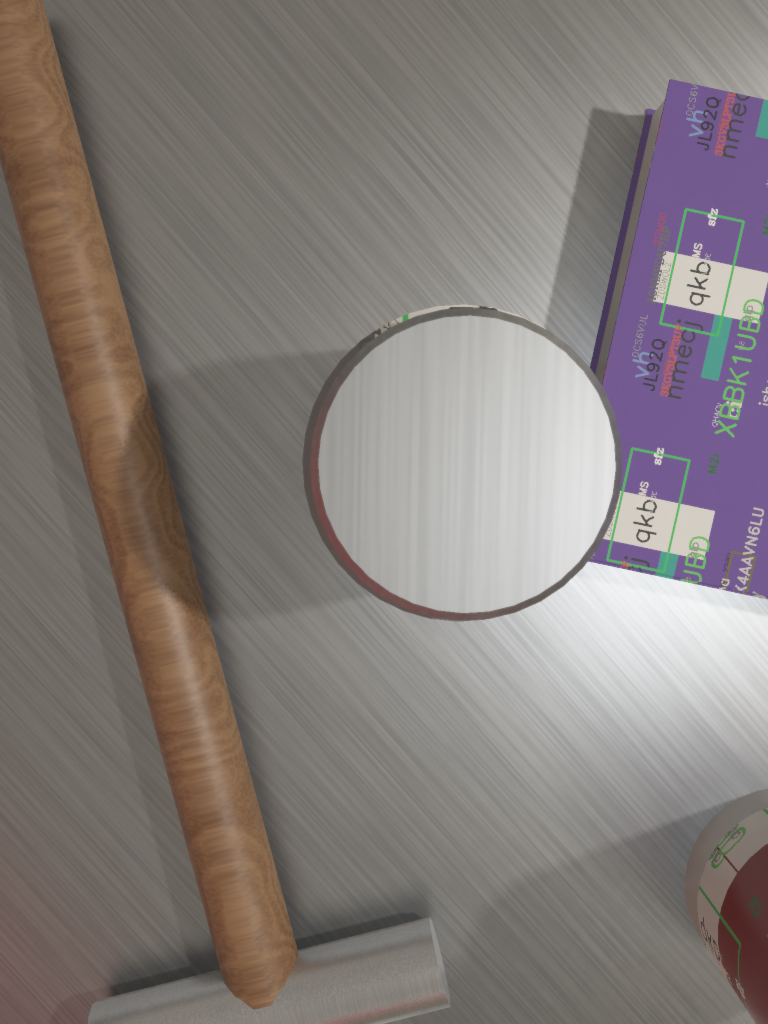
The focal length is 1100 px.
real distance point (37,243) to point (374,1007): 25.0 cm
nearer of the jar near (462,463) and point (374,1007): the jar near (462,463)
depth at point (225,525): 35.3 cm
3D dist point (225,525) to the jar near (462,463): 13.1 cm
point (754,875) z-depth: 31.4 cm
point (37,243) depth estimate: 32.5 cm
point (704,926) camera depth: 33.8 cm
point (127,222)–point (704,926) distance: 28.2 cm
